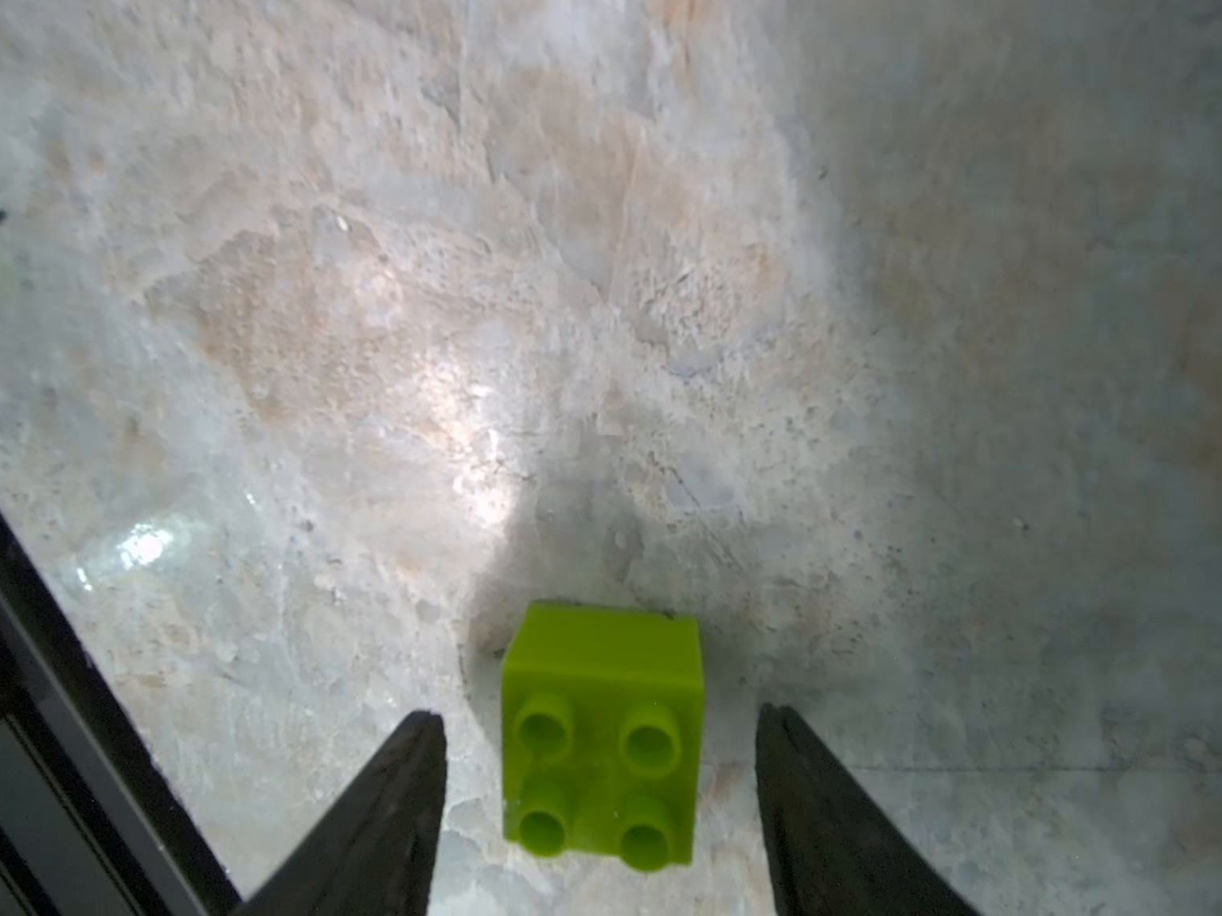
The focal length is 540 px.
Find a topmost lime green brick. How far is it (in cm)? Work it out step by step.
Position in the image: (599, 672)
Edges: (502, 729), (699, 745)
Size in the image = √((699 - 502)² + (745 - 729)²) = 198 px
Real size ≈ 3.1 cm
Distance = focal length × real size / size in the image = 540 × 3.1 / 198 = 8.5 cm
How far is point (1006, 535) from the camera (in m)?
0.09
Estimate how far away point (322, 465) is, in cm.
10.3
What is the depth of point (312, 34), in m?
0.09
